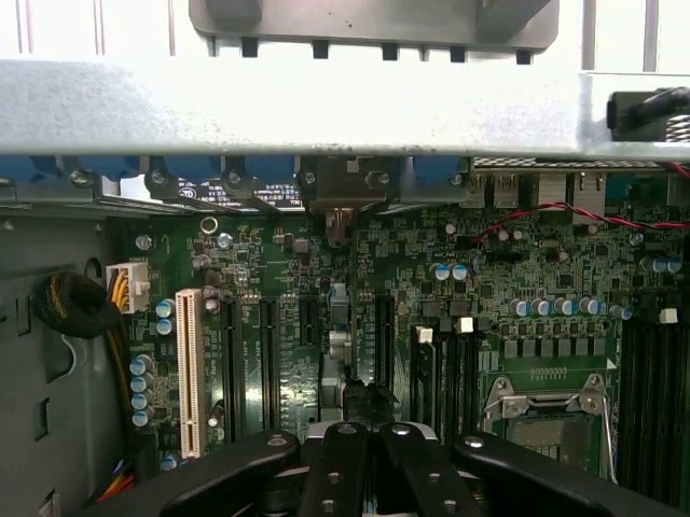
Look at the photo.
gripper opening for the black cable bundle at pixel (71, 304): 3.1 centimetres
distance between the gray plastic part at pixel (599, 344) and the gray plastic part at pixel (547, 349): 3.3 centimetres
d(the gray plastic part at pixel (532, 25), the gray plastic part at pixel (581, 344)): 18.4 centimetres
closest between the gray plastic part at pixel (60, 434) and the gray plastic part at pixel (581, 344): the gray plastic part at pixel (60, 434)
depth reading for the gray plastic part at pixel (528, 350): 23.5 centimetres
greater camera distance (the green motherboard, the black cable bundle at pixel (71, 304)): the green motherboard
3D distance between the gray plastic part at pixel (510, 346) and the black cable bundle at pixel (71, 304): 21.3 centimetres
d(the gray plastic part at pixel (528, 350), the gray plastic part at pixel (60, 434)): 23.1 centimetres
